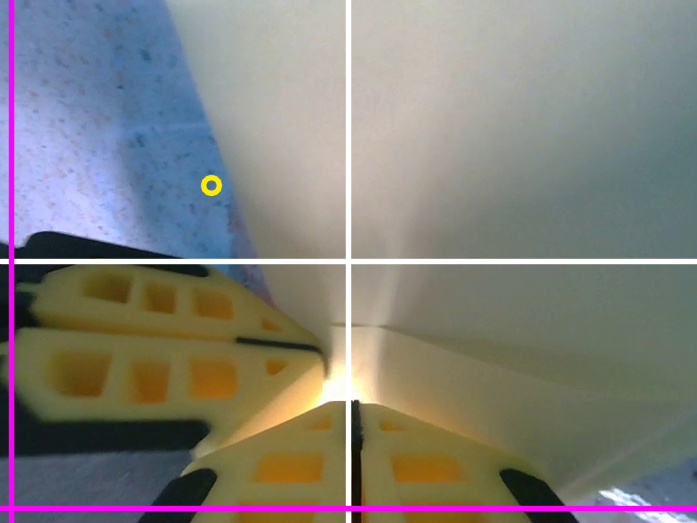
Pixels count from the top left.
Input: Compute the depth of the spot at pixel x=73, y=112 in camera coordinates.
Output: 154 millimetres
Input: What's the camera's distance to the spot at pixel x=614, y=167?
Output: 54 millimetres
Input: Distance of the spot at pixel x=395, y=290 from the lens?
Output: 84 millimetres
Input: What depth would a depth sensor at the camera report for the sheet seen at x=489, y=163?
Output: 64 millimetres
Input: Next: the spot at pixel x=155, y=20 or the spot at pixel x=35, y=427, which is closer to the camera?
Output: The spot at pixel x=35, y=427
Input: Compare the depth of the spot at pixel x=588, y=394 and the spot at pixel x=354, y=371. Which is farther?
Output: The spot at pixel x=354, y=371
